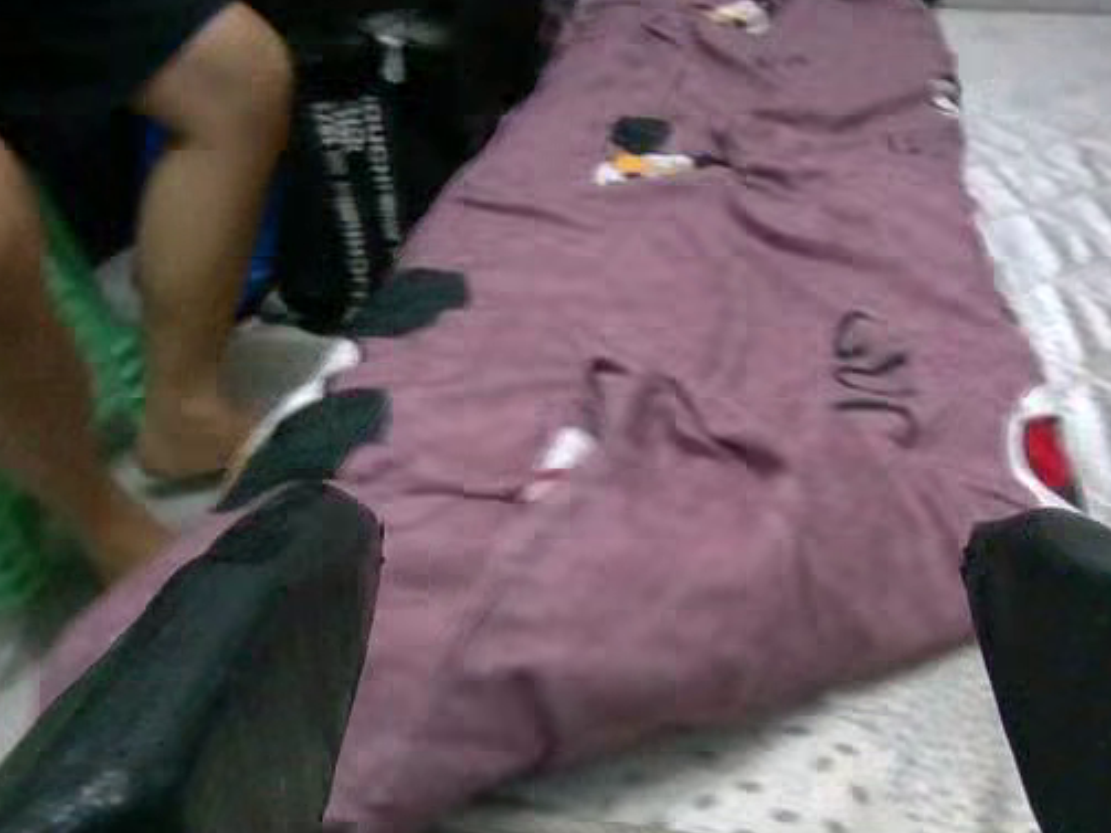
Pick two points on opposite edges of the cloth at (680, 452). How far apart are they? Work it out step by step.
True span ≈ 29.6 cm
Edge pixels: (390, 431), (1014, 478)
Apparent span = √((1014 − 390)² + (478 − 431)²) = 626 px
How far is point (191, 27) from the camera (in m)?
0.833
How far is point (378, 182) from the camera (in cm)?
122.5
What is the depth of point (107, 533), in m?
0.890
